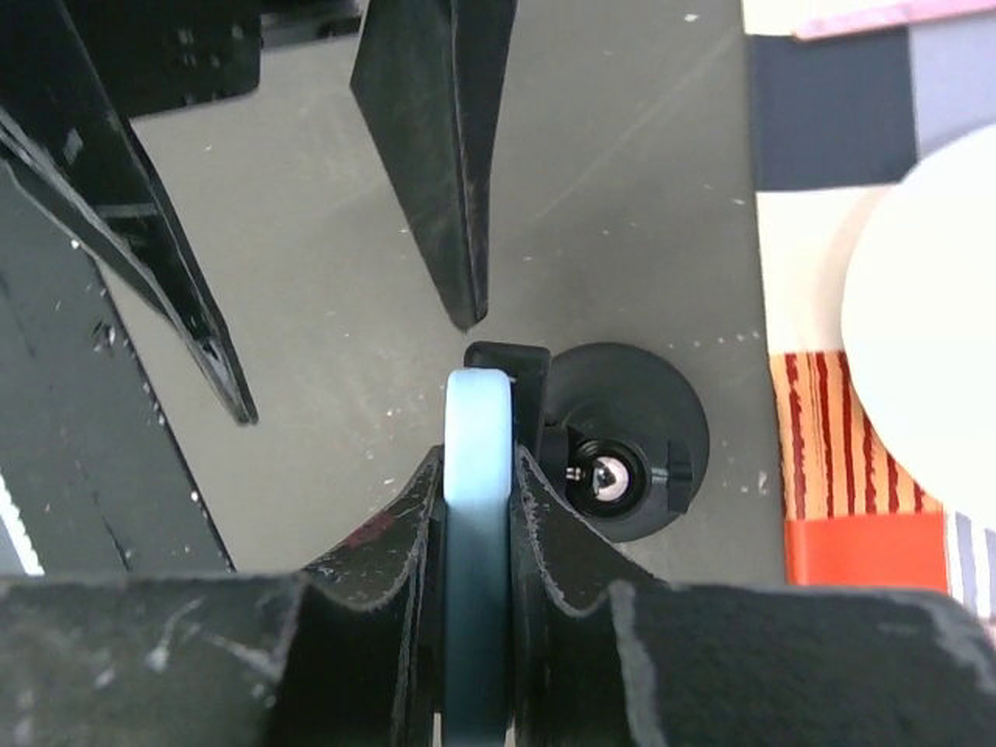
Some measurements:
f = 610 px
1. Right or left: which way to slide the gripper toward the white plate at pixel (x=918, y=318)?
right
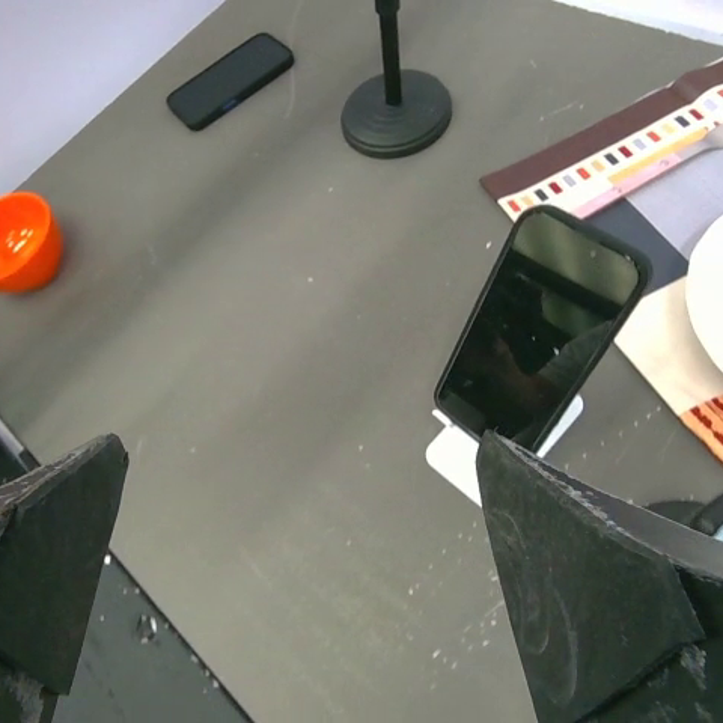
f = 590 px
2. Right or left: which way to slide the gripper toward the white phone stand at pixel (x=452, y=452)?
right
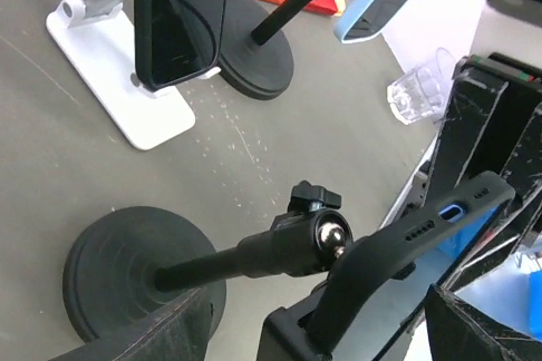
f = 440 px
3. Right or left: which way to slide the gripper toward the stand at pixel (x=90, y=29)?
left
